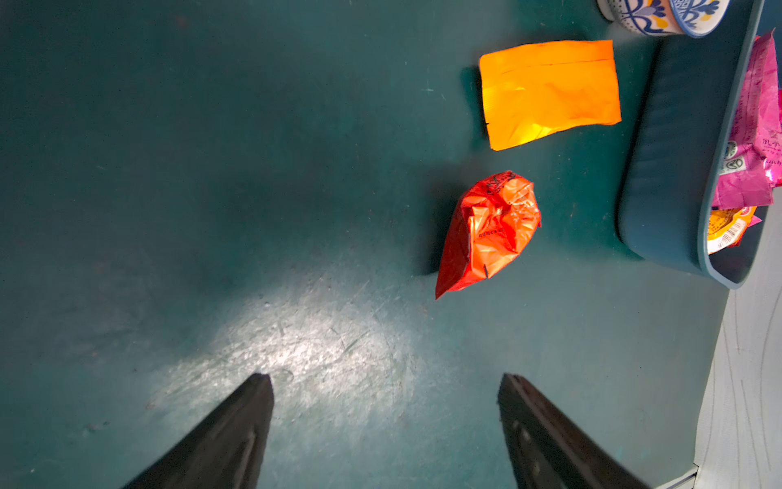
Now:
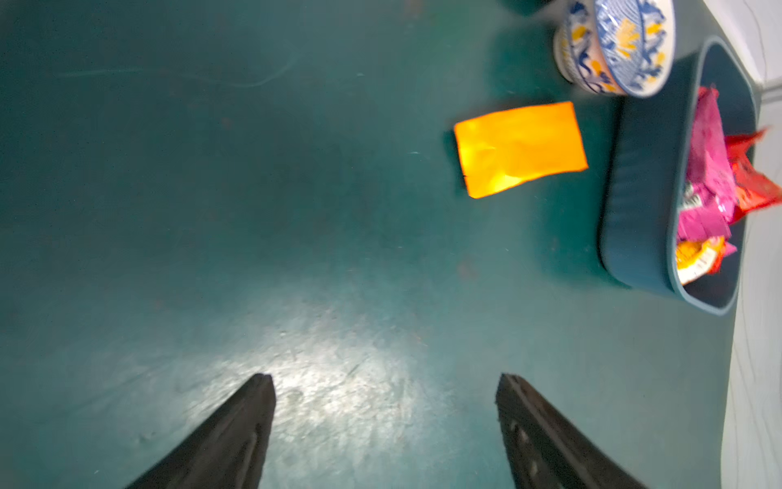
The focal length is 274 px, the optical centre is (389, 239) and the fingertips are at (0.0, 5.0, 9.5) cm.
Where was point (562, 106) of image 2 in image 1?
[601, 44]
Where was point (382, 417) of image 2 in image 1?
[382, 395]
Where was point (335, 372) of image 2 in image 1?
[330, 349]
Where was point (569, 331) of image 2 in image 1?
[578, 305]
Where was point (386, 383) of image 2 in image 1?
[387, 359]
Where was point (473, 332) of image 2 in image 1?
[482, 305]
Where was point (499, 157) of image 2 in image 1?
[527, 101]
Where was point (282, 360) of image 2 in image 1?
[267, 335]
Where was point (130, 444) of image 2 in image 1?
[76, 437]
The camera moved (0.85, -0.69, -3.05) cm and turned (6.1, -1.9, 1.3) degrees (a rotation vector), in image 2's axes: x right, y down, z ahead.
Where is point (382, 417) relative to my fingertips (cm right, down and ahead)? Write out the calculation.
Match in image 1: (382, 395)
Lens distortion: small, but non-square pixels can throw off triangulation
Estimated depth ≈ 19.2 cm
Right of the camera ≈ -0.4 cm
Down from the camera ≈ 11.7 cm
From the fingertips = (right, down, depth) − fingertips = (-0.4, 11.7, 19.2) − (0.0, 5.0, 9.5) = (-0.4, 6.7, 9.7) cm
If I closed now, would that point be between the fingertips? no
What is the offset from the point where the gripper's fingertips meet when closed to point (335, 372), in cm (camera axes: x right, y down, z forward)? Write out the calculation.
Match in image 1: (330, 349)
Lens distortion: small, but non-square pixels can throw off triangulation
Estimated depth ≈ 17.8 cm
Right of the camera ≈ -3.5 cm
Down from the camera ≈ 8.1 cm
From the fingertips = (right, down, depth) − fingertips = (-3.5, 8.1, 17.8) − (0.0, 5.0, 9.5) = (-3.5, 3.1, 8.3) cm
If I closed now, would that point be between the fingertips? no
